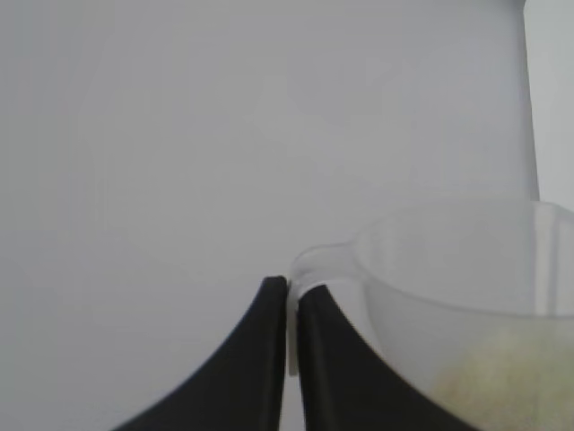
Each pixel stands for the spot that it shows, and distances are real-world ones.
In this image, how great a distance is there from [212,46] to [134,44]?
90 mm

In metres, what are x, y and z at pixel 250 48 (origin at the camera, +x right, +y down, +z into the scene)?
(-0.053, -0.187, 0.558)

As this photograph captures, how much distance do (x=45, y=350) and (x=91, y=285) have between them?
0.234 ft

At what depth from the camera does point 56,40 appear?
522mm

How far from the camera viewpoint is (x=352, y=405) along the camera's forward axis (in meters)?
0.066

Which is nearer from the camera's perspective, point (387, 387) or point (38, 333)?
point (387, 387)

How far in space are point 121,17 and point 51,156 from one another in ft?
0.609

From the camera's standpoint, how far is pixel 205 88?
1.758 ft

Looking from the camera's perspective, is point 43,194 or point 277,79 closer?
point 43,194

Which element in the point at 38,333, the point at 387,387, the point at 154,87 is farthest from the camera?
the point at 154,87

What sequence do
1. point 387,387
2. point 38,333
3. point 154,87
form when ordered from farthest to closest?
point 154,87 → point 38,333 → point 387,387

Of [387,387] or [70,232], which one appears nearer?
[387,387]

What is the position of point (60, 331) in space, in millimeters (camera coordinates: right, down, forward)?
(-228, 125, 448)

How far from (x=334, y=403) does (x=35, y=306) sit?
1.538 feet

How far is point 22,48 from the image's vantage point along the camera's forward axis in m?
0.514

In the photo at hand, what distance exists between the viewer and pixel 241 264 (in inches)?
19.26

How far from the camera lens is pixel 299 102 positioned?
54.9 centimetres

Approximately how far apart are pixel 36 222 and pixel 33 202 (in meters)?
0.021

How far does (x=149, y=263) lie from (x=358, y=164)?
25.8 cm

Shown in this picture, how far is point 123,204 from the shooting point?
0.487 meters

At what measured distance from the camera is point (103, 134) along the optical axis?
50.3 centimetres

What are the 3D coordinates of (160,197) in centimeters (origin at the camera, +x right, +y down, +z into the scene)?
(-14.5, -0.7, 49.5)

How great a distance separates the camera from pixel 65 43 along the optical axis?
52.3 cm
